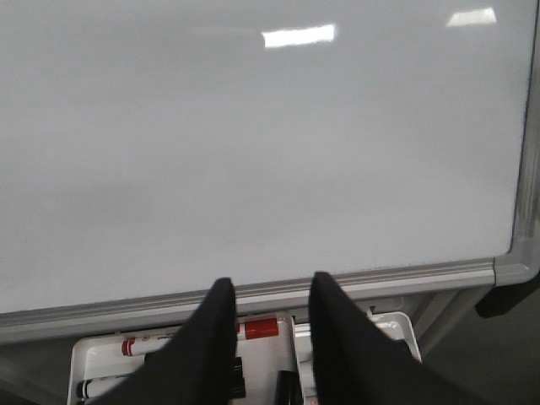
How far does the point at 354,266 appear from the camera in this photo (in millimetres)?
256

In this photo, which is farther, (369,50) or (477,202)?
(477,202)

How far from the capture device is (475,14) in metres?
0.20

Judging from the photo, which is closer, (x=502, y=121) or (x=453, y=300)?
(x=502, y=121)

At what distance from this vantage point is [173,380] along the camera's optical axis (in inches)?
2.64

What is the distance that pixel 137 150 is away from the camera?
0.21 m

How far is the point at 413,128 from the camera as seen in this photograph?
8.64 inches

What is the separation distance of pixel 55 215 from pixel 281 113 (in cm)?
13.2

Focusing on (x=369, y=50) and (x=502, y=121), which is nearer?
(x=369, y=50)

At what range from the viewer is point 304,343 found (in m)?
0.39

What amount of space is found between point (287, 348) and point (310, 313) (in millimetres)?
300

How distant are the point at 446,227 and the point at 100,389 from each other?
12.51 inches

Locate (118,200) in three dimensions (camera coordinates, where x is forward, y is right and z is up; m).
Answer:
(0.221, -0.083, -0.003)

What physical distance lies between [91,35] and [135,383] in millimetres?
167

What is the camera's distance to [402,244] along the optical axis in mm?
253

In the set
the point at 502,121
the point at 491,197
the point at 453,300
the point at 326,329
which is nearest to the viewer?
the point at 326,329

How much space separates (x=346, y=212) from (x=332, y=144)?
43 mm

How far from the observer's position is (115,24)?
0.18 metres

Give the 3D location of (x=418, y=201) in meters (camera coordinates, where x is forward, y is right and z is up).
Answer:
(0.240, 0.084, -0.004)

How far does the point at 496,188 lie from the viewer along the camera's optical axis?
0.24m

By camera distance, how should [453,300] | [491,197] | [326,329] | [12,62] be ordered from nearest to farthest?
[326,329] < [12,62] < [491,197] < [453,300]

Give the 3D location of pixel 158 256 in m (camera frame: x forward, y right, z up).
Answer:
(0.239, -0.067, -0.036)

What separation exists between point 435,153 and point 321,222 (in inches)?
2.89
